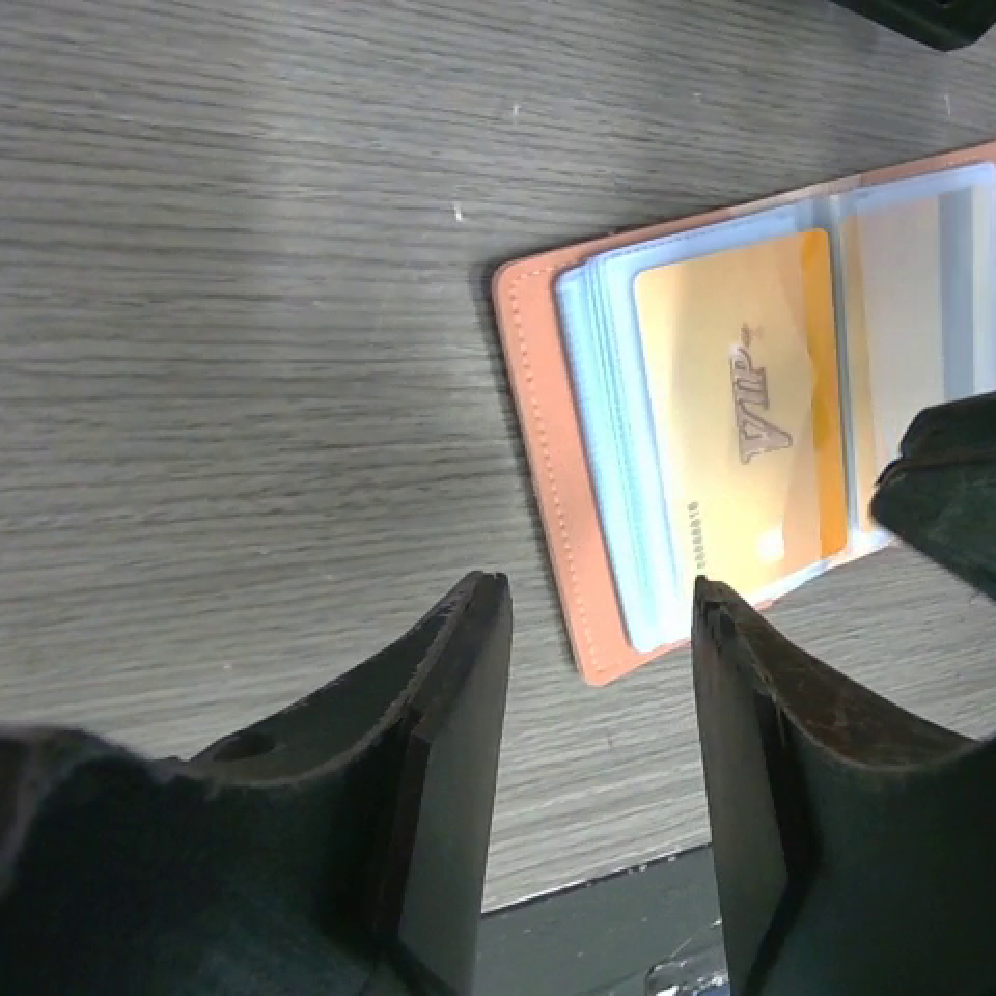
If a hook dragged the wallet horizontally until it reached the nearer side edge of the picture, would it move left or right?
right

If this photo were rotated 180 degrees, which side would the wallet be on, left or right?
left

